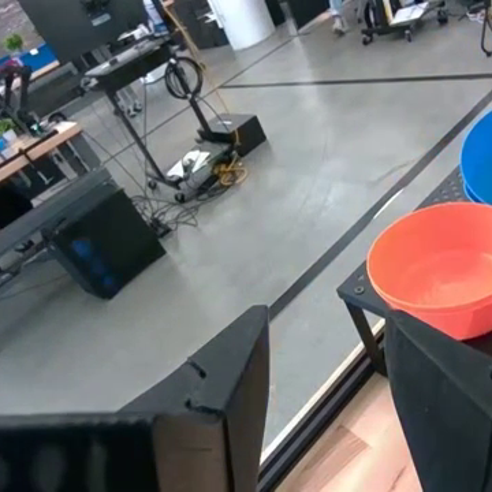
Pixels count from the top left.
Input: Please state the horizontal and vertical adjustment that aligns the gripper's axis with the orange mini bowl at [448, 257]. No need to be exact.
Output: 13 cm to the right / 8 cm down
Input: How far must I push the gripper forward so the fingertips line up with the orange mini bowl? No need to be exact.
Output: 26 cm
